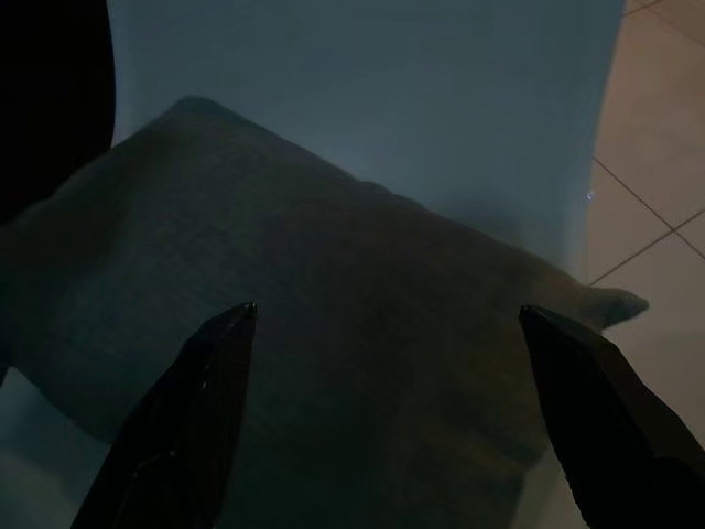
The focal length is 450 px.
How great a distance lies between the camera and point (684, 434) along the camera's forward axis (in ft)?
0.221

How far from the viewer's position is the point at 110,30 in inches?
14.85

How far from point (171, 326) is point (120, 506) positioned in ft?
0.703

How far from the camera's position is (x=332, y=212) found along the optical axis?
0.988 ft

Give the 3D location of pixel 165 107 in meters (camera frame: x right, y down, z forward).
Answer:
(-0.166, -0.135, 0.400)

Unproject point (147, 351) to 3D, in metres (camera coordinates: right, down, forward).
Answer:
(-0.119, 0.053, 0.260)

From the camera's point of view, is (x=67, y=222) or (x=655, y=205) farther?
(x=655, y=205)

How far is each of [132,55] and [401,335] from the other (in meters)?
0.336

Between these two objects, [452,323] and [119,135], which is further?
[119,135]

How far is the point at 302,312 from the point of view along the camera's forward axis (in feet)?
0.865

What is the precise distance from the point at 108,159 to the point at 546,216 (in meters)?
0.345

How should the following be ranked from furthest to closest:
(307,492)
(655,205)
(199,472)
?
(655,205)
(307,492)
(199,472)

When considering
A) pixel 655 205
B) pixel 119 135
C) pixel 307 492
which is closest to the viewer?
pixel 307 492

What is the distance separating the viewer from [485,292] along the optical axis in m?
0.274

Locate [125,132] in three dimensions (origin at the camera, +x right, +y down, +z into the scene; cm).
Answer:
(-20.7, -11.5, 40.9)

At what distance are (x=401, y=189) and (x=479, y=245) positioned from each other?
0.109 meters

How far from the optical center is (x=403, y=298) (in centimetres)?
26.9

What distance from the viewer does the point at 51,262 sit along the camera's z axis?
287 millimetres

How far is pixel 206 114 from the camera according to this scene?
37.3 centimetres

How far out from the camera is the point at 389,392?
0.804 feet

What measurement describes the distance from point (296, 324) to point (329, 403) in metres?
0.048

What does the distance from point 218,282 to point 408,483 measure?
6.06 inches

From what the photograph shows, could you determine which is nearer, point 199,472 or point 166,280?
point 199,472
